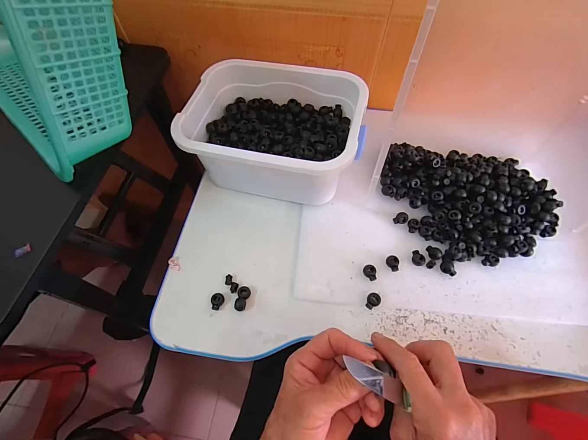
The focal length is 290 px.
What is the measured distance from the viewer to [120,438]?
63.6 centimetres

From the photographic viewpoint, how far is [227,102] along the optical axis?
50.0cm

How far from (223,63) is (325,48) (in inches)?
6.99

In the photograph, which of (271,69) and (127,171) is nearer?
(271,69)

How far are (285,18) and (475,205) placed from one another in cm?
41.0

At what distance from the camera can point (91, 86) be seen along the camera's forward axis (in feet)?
1.037

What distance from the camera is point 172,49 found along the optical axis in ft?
1.770

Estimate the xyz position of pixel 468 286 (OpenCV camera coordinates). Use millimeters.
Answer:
(241, 92, 404)

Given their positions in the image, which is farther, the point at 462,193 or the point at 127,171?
the point at 127,171

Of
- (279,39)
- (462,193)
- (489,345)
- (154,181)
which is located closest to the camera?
(489,345)

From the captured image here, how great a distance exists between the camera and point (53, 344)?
103.3 centimetres

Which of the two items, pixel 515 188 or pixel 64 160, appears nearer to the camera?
pixel 64 160

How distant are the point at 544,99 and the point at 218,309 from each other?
21.76 inches

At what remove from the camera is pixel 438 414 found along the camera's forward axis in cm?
20.7

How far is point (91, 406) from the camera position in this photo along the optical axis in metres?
0.883

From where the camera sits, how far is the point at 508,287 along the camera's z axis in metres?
0.406

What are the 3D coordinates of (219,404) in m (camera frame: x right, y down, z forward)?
(-0.231, 0.572, 0.902)

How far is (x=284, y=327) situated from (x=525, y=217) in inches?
15.05

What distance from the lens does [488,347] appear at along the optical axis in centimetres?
37.6

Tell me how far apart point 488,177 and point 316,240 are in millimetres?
281

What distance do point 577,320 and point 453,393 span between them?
299 mm

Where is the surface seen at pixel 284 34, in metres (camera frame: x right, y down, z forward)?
(-0.016, -0.310, 0.486)

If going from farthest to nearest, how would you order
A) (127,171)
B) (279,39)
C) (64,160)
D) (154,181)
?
(154,181)
(127,171)
(279,39)
(64,160)
